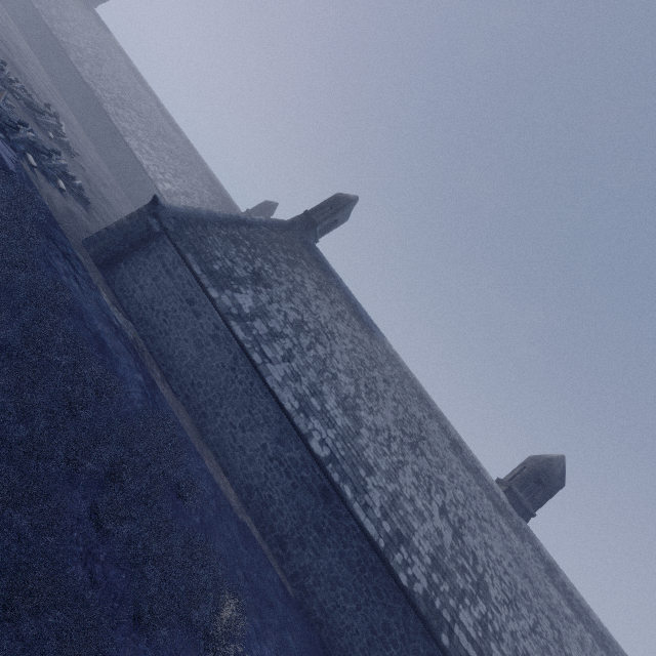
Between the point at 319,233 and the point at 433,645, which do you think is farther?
the point at 319,233

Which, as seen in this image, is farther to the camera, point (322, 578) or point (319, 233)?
point (319, 233)

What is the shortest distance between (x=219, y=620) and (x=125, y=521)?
2.44 metres

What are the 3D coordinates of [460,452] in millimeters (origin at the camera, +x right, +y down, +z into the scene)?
(6924, 6496, 17109)

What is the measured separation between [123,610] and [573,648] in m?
18.5

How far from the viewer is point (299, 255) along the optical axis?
1805cm

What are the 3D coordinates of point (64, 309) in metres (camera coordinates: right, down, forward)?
(-5.95, -0.43, 7.39)

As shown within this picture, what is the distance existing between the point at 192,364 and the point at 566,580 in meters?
20.4

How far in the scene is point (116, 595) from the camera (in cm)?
469

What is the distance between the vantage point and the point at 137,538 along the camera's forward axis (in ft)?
17.4

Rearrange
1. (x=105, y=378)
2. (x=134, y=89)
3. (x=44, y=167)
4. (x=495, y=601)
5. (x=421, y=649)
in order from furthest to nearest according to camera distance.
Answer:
1. (x=134, y=89)
2. (x=44, y=167)
3. (x=495, y=601)
4. (x=421, y=649)
5. (x=105, y=378)

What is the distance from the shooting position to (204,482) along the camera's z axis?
9.31m

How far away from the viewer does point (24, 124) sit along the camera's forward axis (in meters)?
12.8

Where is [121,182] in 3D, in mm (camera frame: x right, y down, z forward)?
(-19953, -14012, 31688)

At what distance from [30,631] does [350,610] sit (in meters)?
9.63

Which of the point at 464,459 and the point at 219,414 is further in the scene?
the point at 464,459

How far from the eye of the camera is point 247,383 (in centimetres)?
1167

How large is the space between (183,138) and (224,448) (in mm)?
42419

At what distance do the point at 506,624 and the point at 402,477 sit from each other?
621 centimetres

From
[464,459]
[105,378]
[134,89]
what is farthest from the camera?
[134,89]

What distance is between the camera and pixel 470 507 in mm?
14820

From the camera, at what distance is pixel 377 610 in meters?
10.1

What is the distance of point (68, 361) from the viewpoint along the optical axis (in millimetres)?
6496
